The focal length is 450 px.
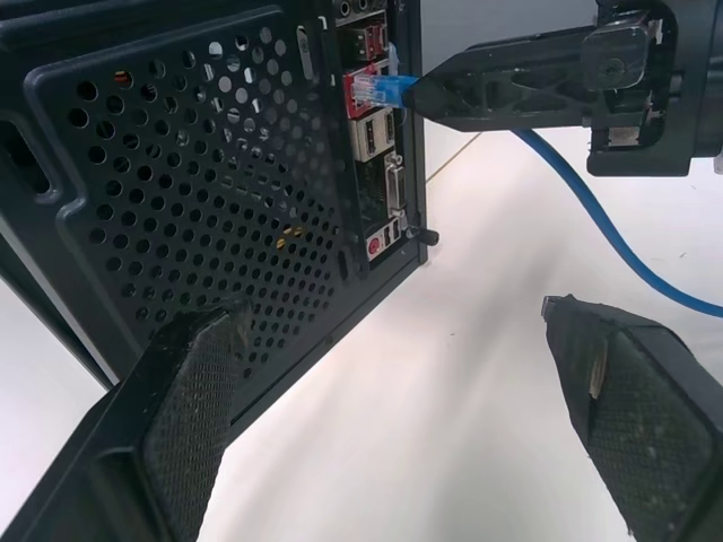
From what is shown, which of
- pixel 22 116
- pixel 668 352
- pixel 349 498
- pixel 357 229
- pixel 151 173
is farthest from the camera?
pixel 357 229

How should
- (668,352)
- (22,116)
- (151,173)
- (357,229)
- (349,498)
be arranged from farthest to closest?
(357,229) → (349,498) → (151,173) → (22,116) → (668,352)

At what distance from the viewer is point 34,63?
0.105m

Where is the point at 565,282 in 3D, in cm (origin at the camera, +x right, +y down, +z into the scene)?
(11.9, 0.5, 26.0)

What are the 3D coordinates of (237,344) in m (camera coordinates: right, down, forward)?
(-0.027, 0.015, 0.096)

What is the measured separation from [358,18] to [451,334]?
0.520 feet

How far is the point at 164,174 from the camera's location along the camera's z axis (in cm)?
14.0

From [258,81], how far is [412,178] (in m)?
0.119

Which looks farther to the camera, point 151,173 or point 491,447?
point 491,447

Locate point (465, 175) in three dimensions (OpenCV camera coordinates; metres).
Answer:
(0.084, -0.081, 0.363)

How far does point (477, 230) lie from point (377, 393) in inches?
5.76

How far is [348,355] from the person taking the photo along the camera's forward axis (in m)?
0.237

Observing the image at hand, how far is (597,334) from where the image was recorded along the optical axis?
7.9 centimetres

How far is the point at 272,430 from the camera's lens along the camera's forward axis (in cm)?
20.7

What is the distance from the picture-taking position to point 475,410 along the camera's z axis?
203 mm

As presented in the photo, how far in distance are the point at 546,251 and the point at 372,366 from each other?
139 millimetres

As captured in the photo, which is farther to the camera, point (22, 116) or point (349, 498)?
point (349, 498)

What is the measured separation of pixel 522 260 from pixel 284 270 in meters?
0.160

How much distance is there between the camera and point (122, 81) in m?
0.121

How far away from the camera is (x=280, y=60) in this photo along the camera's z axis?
0.158 metres

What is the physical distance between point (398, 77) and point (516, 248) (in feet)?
0.488

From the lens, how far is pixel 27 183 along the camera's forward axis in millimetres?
112

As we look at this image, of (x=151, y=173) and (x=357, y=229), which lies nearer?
(x=151, y=173)
